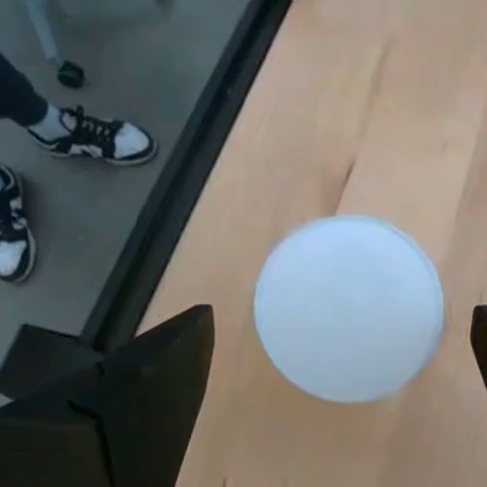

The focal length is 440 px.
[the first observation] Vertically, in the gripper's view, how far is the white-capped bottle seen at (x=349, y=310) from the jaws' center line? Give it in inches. 0.2 inches up
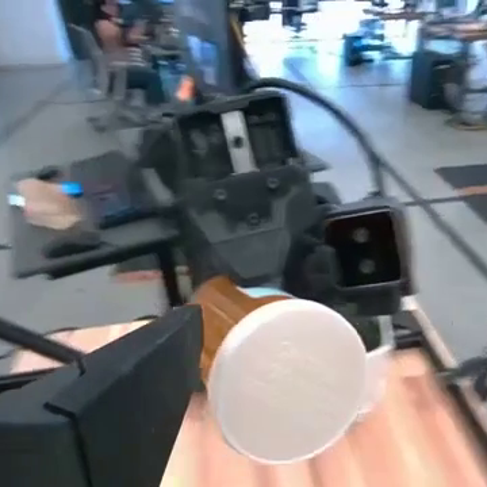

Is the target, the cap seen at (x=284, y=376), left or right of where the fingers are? left
